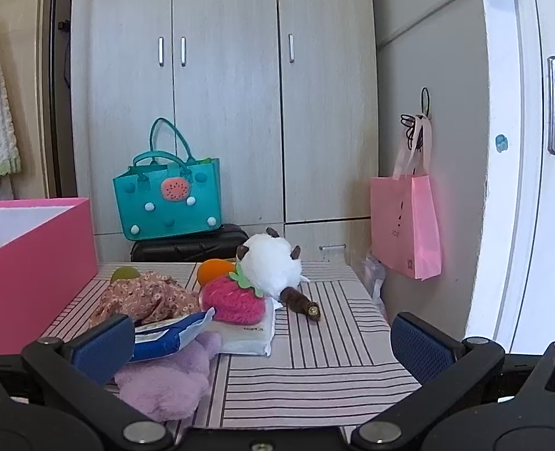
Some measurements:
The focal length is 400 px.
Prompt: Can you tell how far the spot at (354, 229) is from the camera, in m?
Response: around 1.381 m

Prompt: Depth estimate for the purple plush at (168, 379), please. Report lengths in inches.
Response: around 9.5 in

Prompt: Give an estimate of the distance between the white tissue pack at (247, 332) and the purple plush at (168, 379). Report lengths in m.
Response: around 0.111 m

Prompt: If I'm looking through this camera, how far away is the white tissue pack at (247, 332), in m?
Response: around 0.342 m

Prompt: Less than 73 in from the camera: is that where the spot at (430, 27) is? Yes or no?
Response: yes

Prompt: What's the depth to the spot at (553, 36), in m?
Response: around 0.643 m

